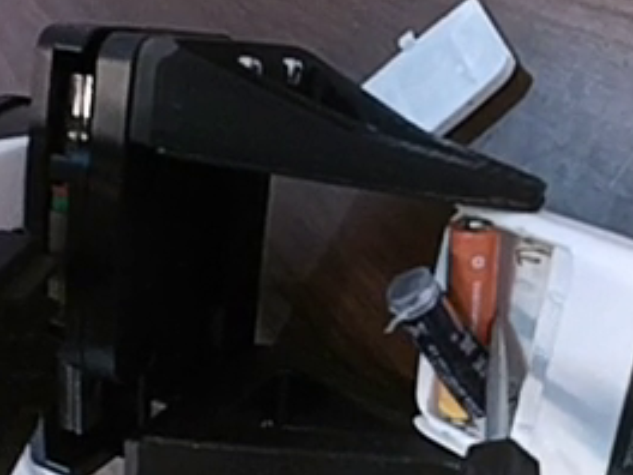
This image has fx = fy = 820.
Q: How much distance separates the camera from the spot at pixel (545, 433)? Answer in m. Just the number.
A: 0.147
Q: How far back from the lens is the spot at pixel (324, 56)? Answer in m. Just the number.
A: 0.261
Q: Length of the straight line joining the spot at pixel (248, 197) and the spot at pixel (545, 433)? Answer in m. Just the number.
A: 0.095
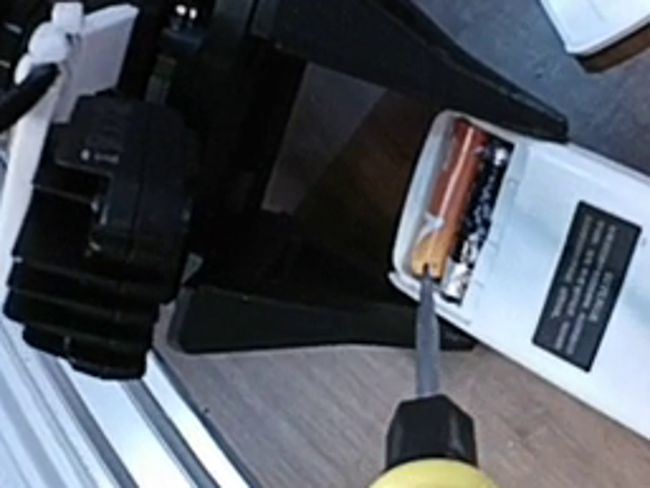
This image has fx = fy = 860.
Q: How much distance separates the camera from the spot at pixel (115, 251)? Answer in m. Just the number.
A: 0.120
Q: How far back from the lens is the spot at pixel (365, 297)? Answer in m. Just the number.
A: 0.222
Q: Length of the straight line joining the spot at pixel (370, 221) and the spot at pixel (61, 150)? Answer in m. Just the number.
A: 0.152
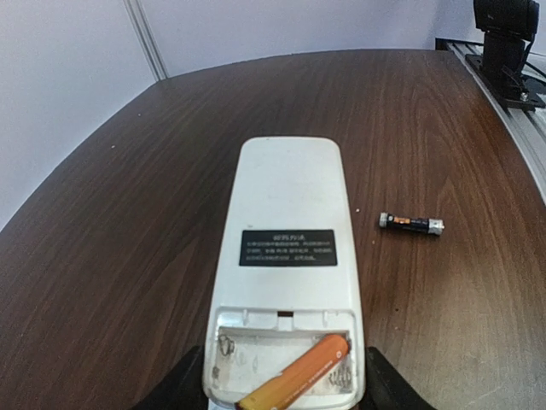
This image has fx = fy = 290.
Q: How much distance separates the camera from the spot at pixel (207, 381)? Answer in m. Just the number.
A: 0.080
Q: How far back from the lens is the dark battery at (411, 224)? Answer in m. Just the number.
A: 0.170
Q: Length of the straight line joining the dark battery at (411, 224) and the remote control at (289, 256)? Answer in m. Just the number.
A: 0.103
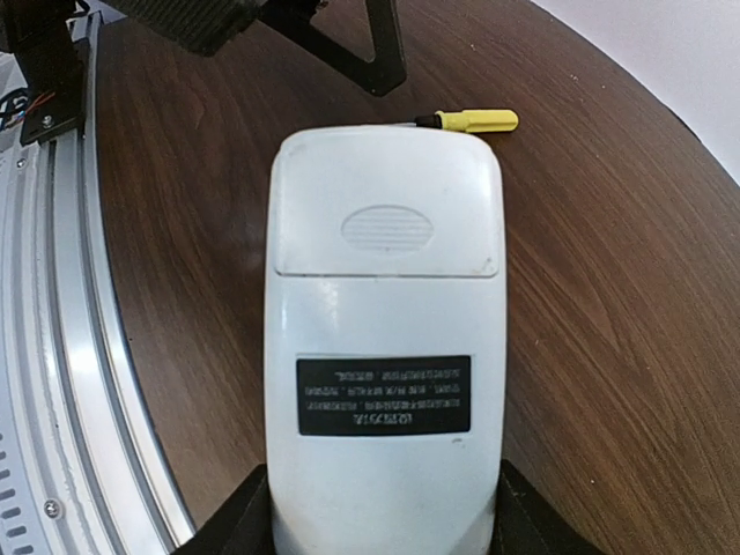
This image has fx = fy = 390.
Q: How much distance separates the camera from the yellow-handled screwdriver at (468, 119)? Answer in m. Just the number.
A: 0.296
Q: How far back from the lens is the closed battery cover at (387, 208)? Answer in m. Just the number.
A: 0.080
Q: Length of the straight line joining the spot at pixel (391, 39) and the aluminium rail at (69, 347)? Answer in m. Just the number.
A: 0.231
